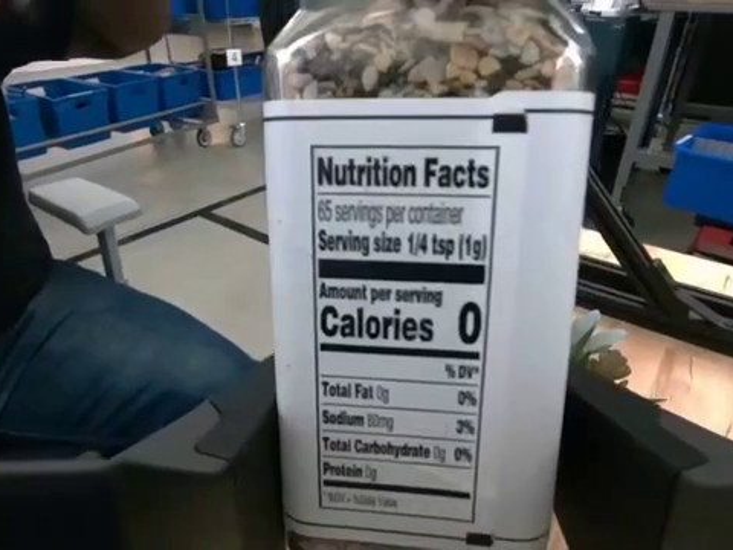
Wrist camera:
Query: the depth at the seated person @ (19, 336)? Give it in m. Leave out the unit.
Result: 0.664
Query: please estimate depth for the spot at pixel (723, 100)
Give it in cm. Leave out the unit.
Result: 264.0
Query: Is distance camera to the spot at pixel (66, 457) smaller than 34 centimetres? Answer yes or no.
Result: no
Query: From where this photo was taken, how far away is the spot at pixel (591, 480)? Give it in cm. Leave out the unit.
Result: 7.6
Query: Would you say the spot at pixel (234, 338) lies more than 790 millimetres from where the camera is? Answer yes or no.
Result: yes
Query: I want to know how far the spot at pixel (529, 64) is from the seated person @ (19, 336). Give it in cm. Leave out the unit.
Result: 78.4
